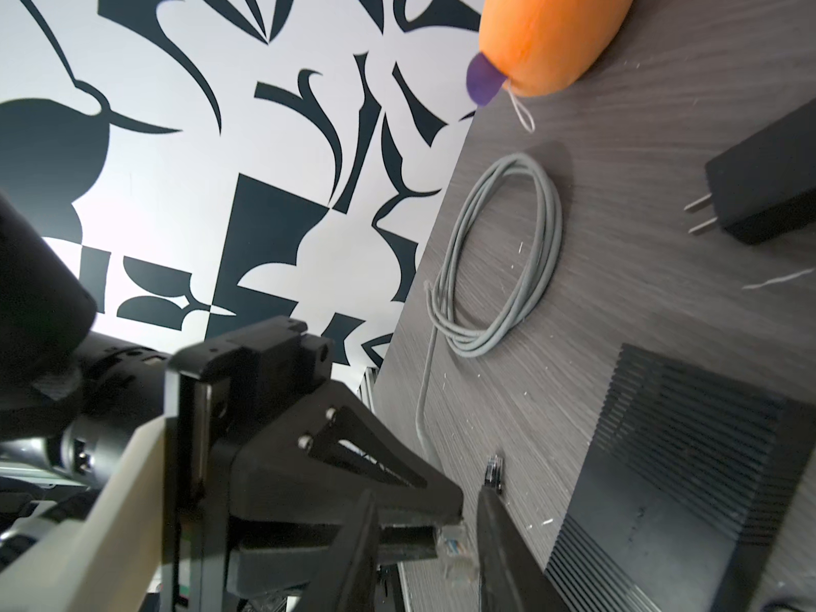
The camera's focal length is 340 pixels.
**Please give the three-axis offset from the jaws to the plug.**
14.1 centimetres right, 7.4 centimetres up and 7.1 centimetres forward.

